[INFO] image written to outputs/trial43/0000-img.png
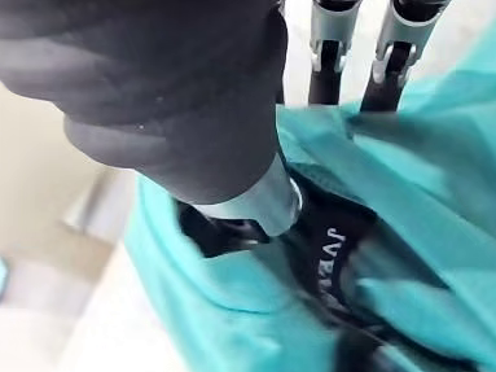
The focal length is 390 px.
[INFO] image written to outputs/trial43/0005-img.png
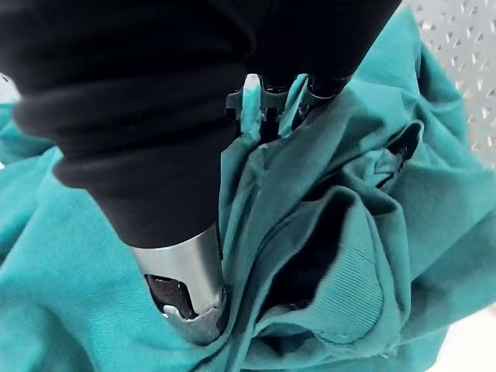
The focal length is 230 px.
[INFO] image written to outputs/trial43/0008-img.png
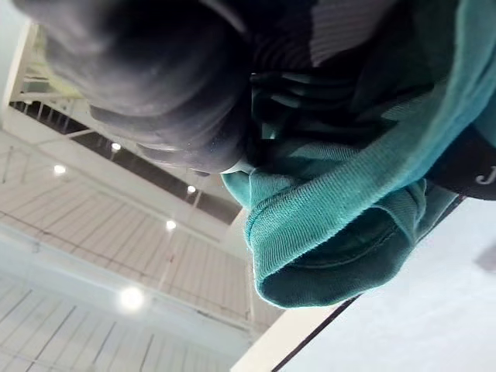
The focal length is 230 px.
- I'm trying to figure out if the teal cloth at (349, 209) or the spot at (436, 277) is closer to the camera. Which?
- The teal cloth at (349, 209).
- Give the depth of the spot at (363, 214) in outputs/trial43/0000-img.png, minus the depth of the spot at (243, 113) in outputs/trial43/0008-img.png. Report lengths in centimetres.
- 3.2cm.
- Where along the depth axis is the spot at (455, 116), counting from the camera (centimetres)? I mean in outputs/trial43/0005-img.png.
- Roughly 15.3cm.
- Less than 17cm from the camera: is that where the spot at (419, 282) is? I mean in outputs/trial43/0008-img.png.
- No.
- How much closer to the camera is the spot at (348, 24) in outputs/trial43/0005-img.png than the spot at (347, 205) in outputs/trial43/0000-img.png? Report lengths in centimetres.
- 4.2cm.
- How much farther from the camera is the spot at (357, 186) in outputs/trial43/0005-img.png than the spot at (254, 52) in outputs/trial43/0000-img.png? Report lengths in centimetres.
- 4.4cm.
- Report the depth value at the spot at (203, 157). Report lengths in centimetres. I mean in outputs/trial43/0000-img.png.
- Roughly 6.5cm.
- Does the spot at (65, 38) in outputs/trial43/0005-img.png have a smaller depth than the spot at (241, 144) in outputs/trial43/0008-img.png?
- Yes.
